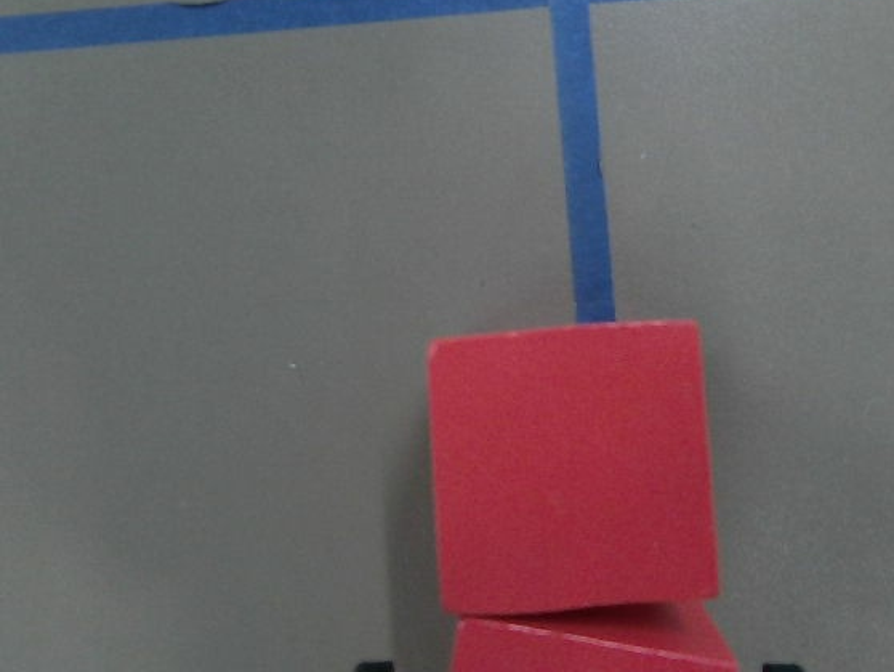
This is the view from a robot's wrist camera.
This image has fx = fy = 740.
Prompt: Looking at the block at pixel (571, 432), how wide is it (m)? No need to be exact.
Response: about 0.05 m

